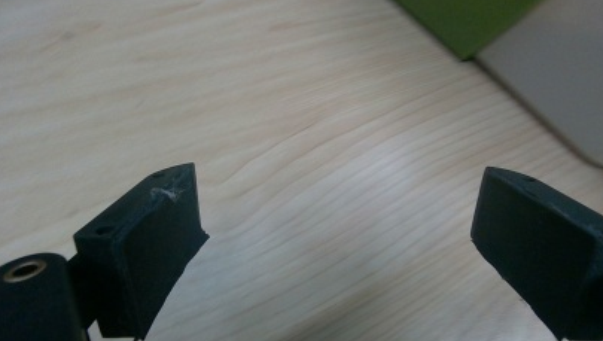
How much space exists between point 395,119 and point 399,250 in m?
0.077

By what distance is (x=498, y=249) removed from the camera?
74 millimetres

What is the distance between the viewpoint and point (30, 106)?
0.185 meters

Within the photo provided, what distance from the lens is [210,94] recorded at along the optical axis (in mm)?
192

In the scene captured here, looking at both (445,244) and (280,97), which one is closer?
(445,244)

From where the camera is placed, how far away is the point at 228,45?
21.7cm

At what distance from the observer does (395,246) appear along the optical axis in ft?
0.460

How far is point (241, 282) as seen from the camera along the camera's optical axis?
132 millimetres

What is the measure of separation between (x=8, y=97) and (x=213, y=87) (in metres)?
0.117

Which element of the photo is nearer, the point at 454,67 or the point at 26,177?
the point at 26,177

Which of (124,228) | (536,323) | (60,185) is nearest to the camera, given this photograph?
(124,228)

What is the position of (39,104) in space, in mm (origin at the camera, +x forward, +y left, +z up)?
(185, 149, 37)

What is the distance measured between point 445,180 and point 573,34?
90 mm

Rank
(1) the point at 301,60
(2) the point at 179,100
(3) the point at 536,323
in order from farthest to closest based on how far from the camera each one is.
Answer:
1. (1) the point at 301,60
2. (2) the point at 179,100
3. (3) the point at 536,323

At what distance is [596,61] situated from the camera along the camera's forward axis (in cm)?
14.6

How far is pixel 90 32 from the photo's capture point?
0.734ft

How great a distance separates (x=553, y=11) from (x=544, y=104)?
0.157ft

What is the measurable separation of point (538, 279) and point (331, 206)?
9.5 cm

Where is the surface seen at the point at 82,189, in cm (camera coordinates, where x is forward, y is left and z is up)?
(15.5, 10.5, -0.9)

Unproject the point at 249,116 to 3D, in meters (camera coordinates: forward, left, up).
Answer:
(0.182, 0.029, 0.030)

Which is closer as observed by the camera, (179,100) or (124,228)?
(124,228)

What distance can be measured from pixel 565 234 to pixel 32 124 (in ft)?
0.760

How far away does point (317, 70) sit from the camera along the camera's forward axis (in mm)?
204
